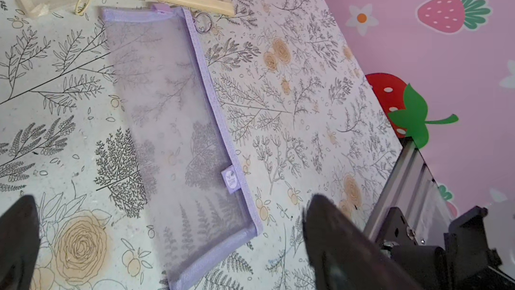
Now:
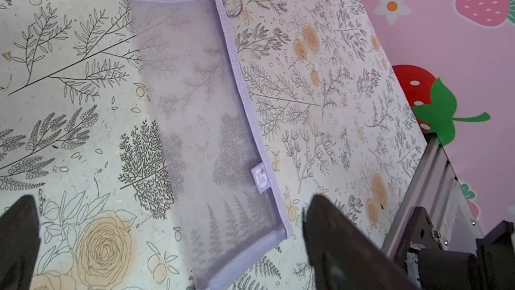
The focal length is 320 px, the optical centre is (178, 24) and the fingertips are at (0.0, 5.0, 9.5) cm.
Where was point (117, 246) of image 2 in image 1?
[93, 242]
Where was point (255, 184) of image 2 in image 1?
[226, 186]
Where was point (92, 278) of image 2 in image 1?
[70, 271]
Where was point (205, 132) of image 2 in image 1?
[177, 138]
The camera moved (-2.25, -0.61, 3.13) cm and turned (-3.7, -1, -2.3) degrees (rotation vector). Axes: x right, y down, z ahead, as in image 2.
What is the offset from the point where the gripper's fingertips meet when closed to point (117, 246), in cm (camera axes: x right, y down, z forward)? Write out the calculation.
Match in image 1: (93, 242)
Lens distortion: small
With the camera's turn undone = (93, 242) rotated by (3.7, 1, 2.3) degrees = (94, 209)
Shift in y = 209 - 246 = -37 px
Pixels from centre = 209 - 24 = 185 px
Depth = (focal length × move down - pixels from centre × move ahead) / shift = (320 × (-0.61) - 185 × 3.13) / (-37) = (-195.2 - 579.05) / (-37) = -774.25 / (-37) = 20.9 cm
Right of the camera ≈ -3.9 cm
Down from the camera ≈ 13.5 cm
Offset = (right, down, depth) - fingertips = (-3.9, 13.5, 20.9) - (0.0, 5.0, 9.5) = (-3.9, 8.5, 11.4) cm
Would closing now pinch that exact spot? no
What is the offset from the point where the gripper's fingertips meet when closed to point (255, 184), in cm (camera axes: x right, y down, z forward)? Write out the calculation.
Match in image 1: (226, 186)
Lens distortion: small
With the camera's turn undone = (226, 186) rotated by (3.7, 1, 2.3) degrees = (224, 163)
Shift in x = 224 - 255 = -31 px
Pixels from centre = 224 - 178 = 46 px
Depth = (focal length × move right - pixels from centre × move ahead) / shift = (320 × (-2.25) - 46 × 3.13) / (-31) = (-720 - 143.98) / (-31) = -863.98 / (-31) = 27.9 cm
Right of the camera ≈ 6.8 cm
Down from the camera ≈ 13.0 cm
Offset = (right, down, depth) - fingertips = (6.8, 13.0, 27.9) - (0.0, 5.0, 9.5) = (6.8, 8.0, 18.4) cm
Would closing now pinch that exact spot? no
